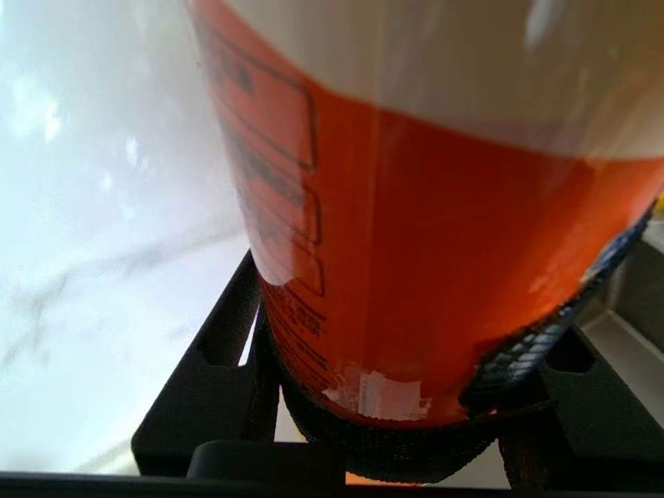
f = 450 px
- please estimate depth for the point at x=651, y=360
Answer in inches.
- 27.3 inches
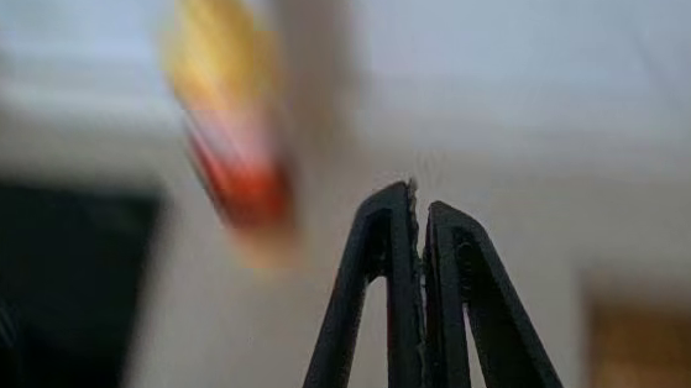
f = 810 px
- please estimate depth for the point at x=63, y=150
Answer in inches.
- 21.6 inches
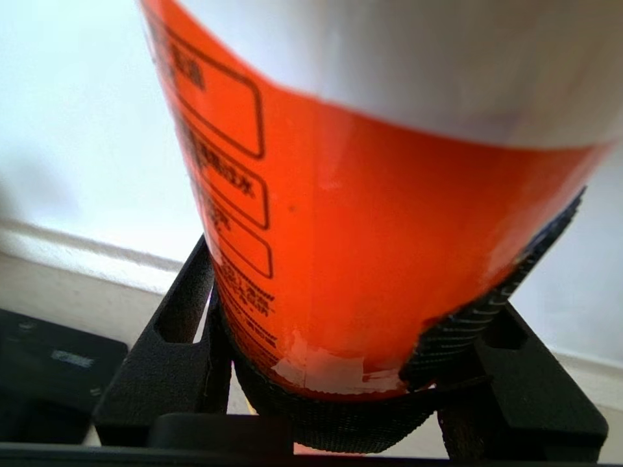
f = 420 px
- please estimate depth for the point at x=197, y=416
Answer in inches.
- 2.4 inches
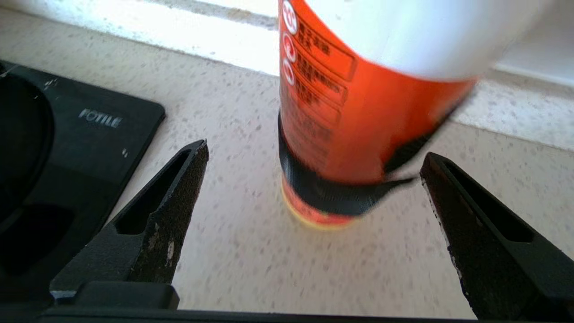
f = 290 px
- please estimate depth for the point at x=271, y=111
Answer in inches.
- 8.5 inches
